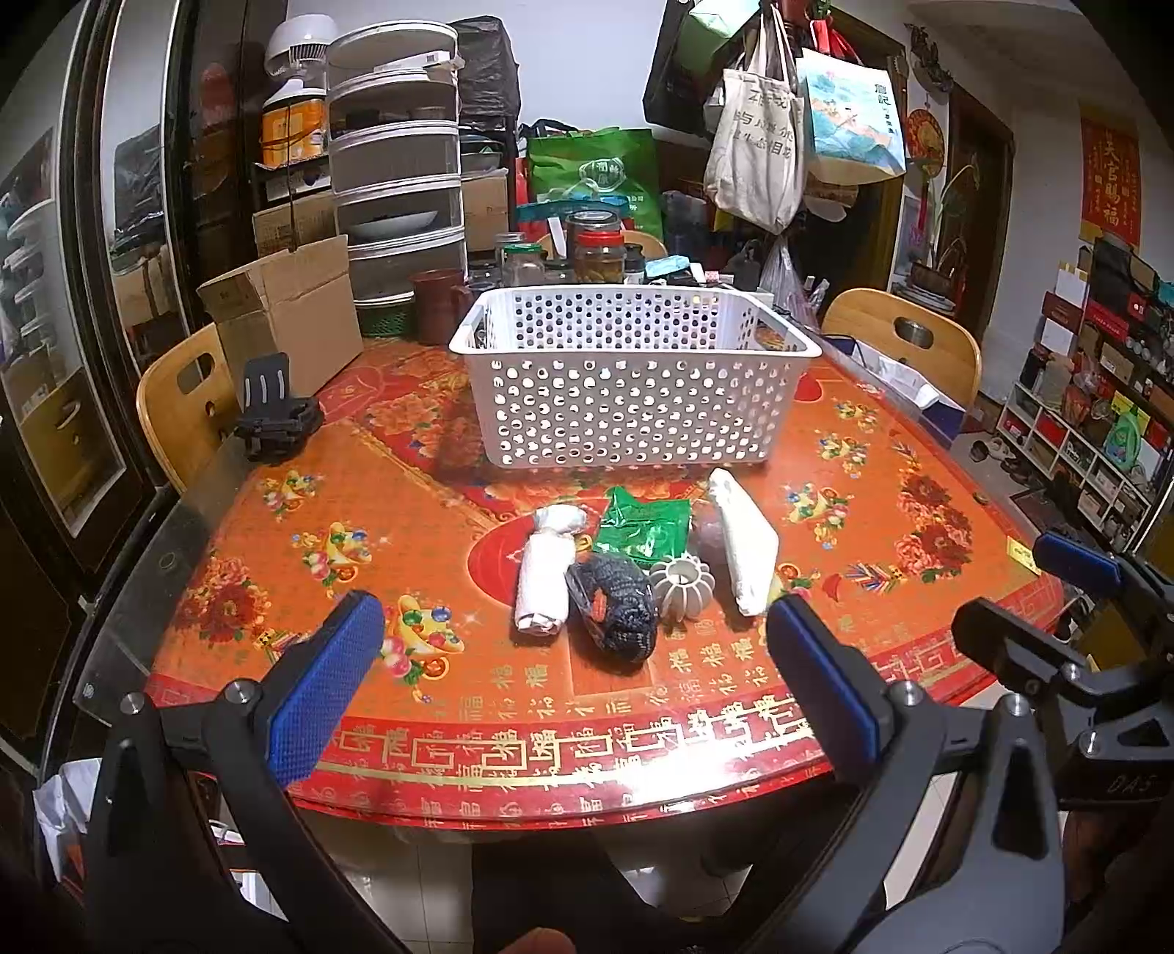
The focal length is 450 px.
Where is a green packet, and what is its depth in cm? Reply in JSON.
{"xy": [650, 534], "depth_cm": 31.7}
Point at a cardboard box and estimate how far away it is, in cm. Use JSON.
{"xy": [291, 303], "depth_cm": 46.8}
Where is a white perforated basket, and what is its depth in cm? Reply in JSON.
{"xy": [580, 376], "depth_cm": 33.1}
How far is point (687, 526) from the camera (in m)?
0.33
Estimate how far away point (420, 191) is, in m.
0.62
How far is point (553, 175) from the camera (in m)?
1.11
